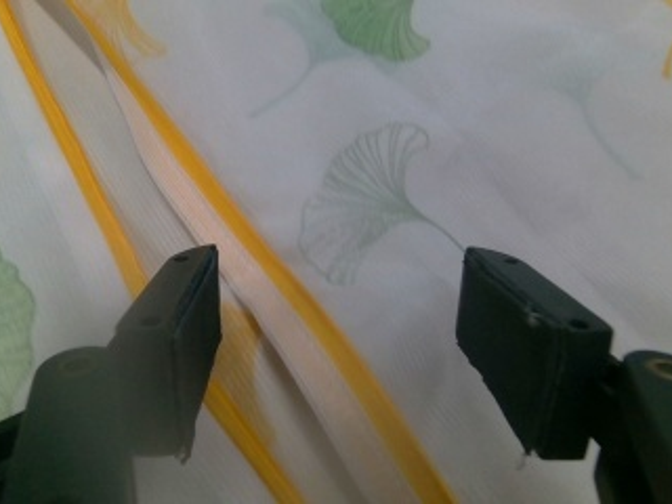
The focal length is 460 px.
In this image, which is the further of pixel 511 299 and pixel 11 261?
pixel 11 261

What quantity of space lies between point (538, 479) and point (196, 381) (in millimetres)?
69

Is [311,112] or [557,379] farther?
[311,112]

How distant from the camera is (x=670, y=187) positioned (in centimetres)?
14.5

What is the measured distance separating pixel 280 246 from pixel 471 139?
0.071 meters

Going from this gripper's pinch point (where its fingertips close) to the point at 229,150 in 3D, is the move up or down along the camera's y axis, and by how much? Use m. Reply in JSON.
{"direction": "up", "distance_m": 0.039}

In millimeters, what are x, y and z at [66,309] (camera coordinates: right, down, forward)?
(-76, 16, 122)

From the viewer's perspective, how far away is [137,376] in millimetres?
67

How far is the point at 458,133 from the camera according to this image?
15.1cm

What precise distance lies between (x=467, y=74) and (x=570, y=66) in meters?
0.035

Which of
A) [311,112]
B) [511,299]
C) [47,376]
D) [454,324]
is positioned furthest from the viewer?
[311,112]

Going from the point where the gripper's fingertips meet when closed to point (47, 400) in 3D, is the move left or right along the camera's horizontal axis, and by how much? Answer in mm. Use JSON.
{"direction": "left", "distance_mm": 37}

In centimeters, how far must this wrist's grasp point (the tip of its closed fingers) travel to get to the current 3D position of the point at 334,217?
3.0

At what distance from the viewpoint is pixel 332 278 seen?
0.130m

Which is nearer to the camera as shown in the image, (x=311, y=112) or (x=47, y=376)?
(x=47, y=376)

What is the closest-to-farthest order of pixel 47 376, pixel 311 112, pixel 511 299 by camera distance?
1. pixel 47 376
2. pixel 511 299
3. pixel 311 112

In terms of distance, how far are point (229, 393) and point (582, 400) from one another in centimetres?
8.1

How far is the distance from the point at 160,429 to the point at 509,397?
0.059 m

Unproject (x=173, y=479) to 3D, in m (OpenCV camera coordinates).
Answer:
(-0.033, 0.046, 0.090)

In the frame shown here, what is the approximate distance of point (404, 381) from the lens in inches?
4.66

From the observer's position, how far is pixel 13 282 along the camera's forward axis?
0.126 m

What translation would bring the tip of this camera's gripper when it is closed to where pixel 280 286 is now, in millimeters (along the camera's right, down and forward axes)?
(-15, 3, 14)

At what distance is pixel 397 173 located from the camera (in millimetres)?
144

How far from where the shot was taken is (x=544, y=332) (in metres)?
0.072

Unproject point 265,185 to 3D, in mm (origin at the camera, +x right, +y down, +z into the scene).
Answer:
(-22, -21, 141)

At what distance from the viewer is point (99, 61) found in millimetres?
157

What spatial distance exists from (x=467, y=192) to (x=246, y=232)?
6.8cm
